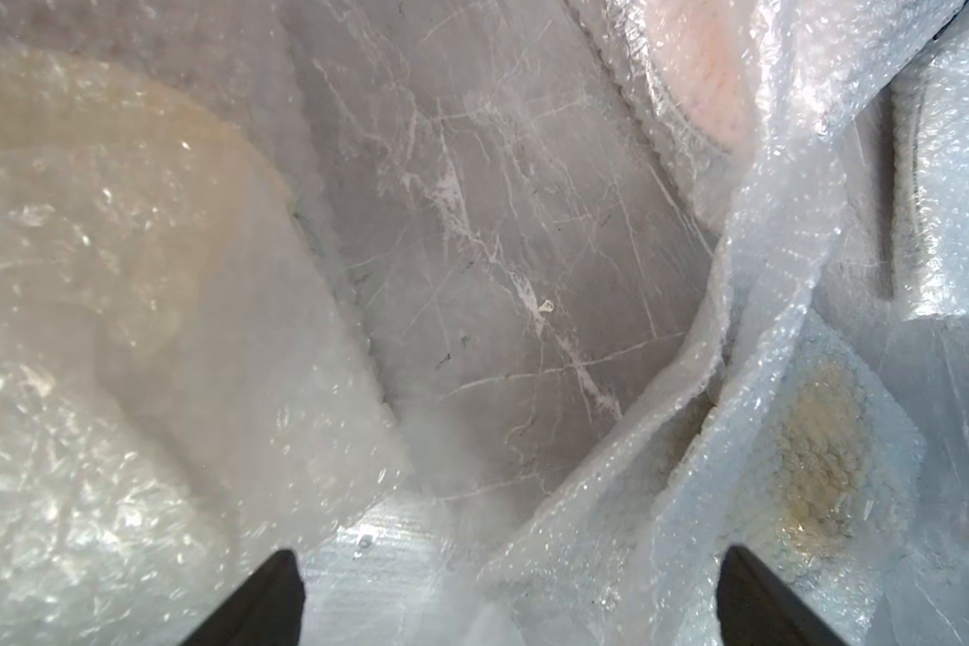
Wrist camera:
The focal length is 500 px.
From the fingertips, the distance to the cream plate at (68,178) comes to 132 millimeters.
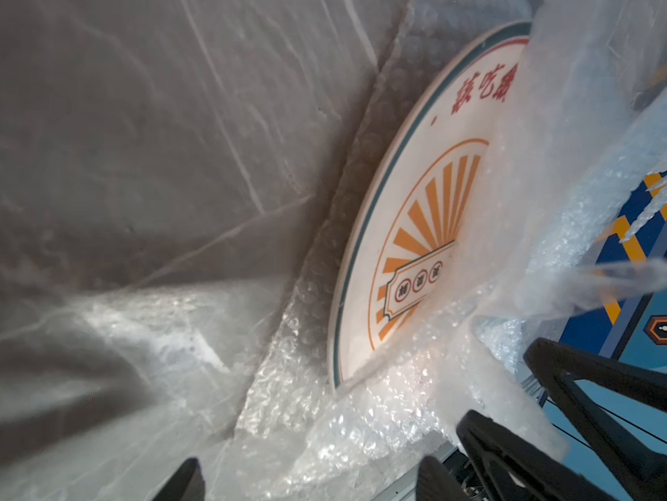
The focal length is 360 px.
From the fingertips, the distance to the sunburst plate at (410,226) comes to 97 millimeters.
